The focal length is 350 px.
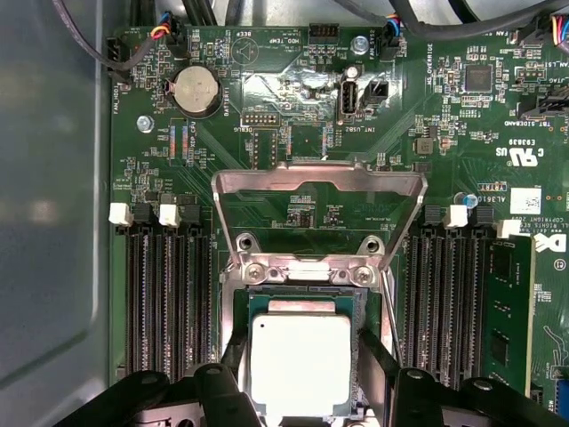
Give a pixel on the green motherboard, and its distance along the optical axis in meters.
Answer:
(293, 132), 0.157 meters

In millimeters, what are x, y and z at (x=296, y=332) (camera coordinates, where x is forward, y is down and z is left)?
(151, 48, -6)

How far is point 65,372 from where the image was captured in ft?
0.448

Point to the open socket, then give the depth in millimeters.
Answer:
(303, 301), 153 millimeters

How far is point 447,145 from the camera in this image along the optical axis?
0.154m

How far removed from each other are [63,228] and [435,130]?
0.158 metres

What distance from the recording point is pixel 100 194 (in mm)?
156

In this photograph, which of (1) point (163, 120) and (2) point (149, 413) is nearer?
(2) point (149, 413)

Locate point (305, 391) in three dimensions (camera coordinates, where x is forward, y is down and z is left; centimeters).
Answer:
(15.0, 7.3, -1.0)

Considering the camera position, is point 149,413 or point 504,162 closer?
point 149,413

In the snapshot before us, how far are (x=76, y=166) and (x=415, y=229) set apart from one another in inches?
5.65

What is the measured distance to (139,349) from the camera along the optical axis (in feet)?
0.529

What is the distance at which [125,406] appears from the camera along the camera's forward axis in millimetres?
86

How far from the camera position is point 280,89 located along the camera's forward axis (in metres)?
0.157

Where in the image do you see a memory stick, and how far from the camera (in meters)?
(508, 307), 0.135 meters

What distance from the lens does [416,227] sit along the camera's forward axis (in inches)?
5.98

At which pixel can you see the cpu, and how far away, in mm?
(301, 363), 150 mm

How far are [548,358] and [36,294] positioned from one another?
8.31 inches

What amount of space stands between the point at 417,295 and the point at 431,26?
0.370 feet

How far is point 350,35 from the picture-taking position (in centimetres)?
15.6
